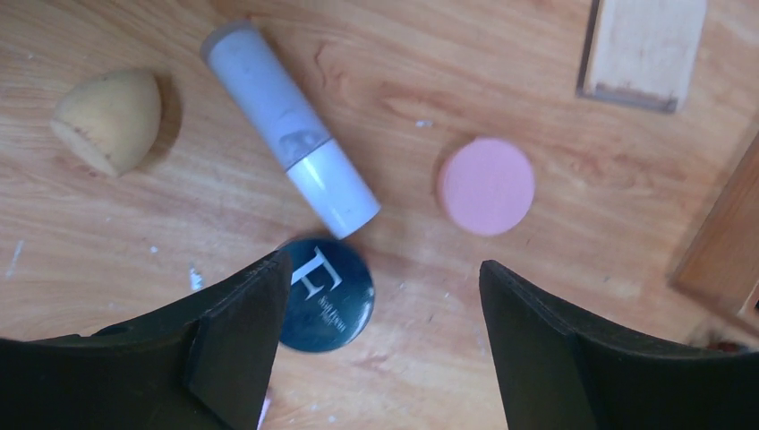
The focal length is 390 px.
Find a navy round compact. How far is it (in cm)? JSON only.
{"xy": [324, 294], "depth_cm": 20.3}
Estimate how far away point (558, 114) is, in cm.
23.6
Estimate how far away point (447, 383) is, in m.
0.249
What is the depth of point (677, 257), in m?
0.259
